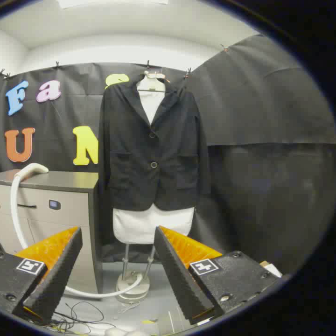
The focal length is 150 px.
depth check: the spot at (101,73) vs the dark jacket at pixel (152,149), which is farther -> spot at (101,73)
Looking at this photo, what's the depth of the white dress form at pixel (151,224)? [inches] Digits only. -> 21
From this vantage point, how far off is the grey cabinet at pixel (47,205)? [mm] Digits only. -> 349
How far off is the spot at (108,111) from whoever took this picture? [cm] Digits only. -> 52
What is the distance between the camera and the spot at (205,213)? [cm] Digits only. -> 102
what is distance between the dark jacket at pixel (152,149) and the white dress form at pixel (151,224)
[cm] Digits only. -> 32
